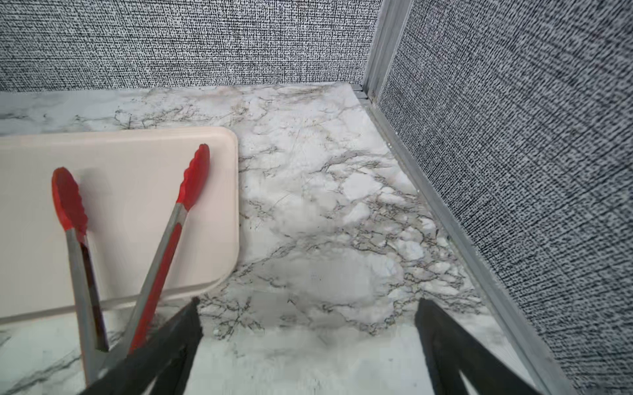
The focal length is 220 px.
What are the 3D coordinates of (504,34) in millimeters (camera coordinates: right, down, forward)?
(231, -172, 259)

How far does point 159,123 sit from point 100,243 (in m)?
0.188

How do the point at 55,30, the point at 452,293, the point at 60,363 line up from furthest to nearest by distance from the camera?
the point at 55,30 > the point at 452,293 > the point at 60,363

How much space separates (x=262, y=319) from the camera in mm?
198

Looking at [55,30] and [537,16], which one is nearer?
[537,16]

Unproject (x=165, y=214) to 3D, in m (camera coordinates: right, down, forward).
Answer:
(-0.160, 0.023, 0.247)

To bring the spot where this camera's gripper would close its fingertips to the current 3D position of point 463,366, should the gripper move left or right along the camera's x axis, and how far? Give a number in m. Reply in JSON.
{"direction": "right", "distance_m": 0.050}

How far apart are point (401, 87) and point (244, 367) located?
1.569 ft

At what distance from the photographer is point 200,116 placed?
0.358 meters

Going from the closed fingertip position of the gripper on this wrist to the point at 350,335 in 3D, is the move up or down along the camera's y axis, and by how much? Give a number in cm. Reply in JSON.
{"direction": "down", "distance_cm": 6.9}

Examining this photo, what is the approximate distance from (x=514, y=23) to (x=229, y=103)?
15.61 inches

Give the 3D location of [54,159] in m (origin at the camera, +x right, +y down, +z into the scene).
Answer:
(-0.319, -0.038, 0.277)

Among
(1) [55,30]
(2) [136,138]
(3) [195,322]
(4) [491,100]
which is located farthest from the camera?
(1) [55,30]

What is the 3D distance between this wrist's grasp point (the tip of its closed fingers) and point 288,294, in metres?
0.126

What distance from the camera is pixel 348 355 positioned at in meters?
0.189

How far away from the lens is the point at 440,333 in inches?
3.27

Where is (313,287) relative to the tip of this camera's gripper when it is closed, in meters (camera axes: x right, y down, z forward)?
(0.004, 0.037, 0.123)

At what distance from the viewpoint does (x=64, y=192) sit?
220mm

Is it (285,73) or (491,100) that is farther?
(285,73)

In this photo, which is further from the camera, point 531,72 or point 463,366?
point 531,72

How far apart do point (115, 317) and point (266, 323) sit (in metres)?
0.128

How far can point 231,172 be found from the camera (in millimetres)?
293

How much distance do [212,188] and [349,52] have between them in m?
0.384

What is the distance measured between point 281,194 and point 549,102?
0.989 feet

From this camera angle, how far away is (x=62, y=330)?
179mm

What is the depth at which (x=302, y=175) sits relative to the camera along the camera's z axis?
0.303 metres

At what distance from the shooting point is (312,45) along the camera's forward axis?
43.5cm
